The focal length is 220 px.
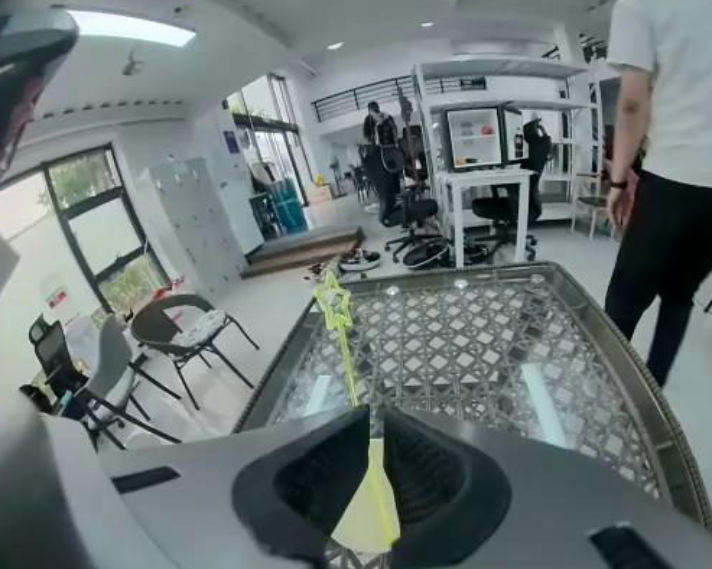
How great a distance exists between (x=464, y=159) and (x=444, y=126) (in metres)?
0.290

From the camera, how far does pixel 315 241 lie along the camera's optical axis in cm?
289.5

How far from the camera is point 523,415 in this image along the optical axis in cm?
19.8

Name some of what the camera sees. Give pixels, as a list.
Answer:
- star stick (347, 357)

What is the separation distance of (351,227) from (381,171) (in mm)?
1110

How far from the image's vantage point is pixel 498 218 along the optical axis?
1.507 metres

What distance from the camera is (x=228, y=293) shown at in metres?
2.631

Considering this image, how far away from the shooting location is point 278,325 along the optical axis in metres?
1.708

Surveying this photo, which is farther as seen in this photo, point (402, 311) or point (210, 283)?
point (210, 283)

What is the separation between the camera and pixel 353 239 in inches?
106.25

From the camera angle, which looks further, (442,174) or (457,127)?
(442,174)

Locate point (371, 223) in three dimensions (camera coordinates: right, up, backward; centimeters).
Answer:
(24.2, 97.4, -339.7)

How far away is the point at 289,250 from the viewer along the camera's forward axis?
9.873ft

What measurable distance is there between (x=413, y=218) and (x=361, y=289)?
1.553 meters

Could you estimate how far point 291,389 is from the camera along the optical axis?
34.4 cm

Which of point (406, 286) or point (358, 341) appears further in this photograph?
point (406, 286)

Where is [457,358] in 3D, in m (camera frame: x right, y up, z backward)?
(0.160, -0.118, -0.310)

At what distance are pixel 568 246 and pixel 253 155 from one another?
5774mm
